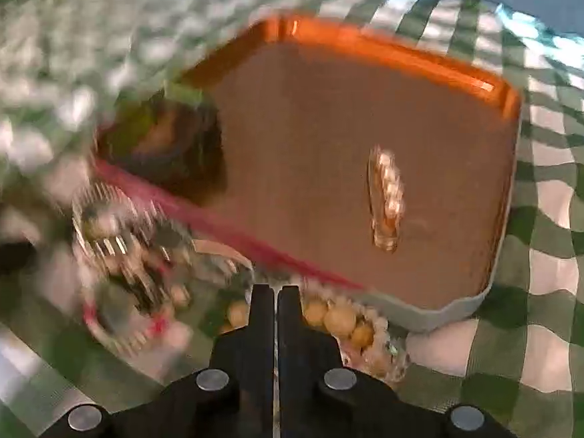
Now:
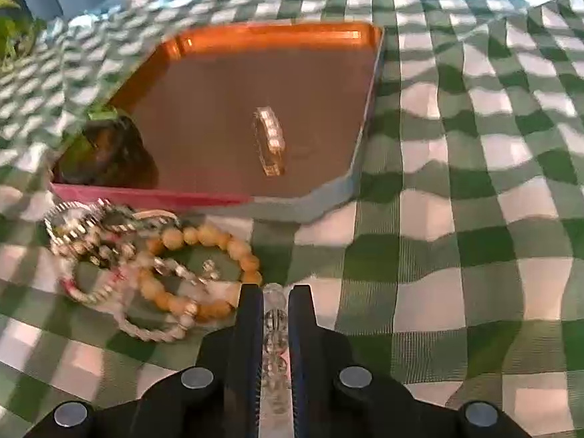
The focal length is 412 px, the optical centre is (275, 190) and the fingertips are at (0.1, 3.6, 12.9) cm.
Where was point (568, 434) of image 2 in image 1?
out of view
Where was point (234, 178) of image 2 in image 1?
[334, 235]
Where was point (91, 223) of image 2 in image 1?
[135, 237]
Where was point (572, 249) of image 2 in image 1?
out of view
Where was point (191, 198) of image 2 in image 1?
[279, 253]
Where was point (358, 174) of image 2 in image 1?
[489, 286]
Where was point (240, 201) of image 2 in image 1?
[346, 283]
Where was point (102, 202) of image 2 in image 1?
[154, 209]
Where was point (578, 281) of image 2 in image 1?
out of view
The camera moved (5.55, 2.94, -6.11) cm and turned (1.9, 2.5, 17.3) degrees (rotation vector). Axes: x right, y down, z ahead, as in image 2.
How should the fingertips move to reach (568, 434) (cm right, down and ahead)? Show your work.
Match in image 1: out of view, so can't triangulate
Estimated depth ≈ 11.4 cm
Right of the camera ≈ 12.1 cm
Down from the camera ≈ 10.0 cm
From the fingertips = (right, down, depth) - fingertips = (12.1, 10.0, 11.4) - (0.1, 3.6, 12.9) = (12.0, 6.4, -1.5) cm
If I closed now, would that point be between the fingertips? no
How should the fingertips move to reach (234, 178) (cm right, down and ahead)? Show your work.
Match in image 1: (334, 235)
Lens distortion: small
Without the rotation = (334, 235) rotated by (-1.9, -2.5, -17.3) degrees = (329, 231)
Parallax in x = 329 - 234 = 95 px
Pixels from centre = 329 - 275 = 54 px
Depth = (focal length · move right - pixels from centre · move ahead) / parallax = (412 · 5.55 - 54 · (-6.11)) / 95 = (2286.6 - (-329.94)) / 95 = 2616.54 / 95 = 27.5 cm
Right of the camera = (x - centre x) · depth / focal length = (234 - 275) · 27.5 / 412 = -2.7 cm
Down from the camera = (y - centre y) · depth / focal length = (178 - 190) · 27.5 / 412 = -0.8 cm
From the fingertips = (right, down, depth) - fingertips = (-2.7, -0.8, 27.5) - (0.1, 3.6, 12.9) = (-2.8, -4.4, 14.6) cm
If I closed now, would that point be between the fingertips? no
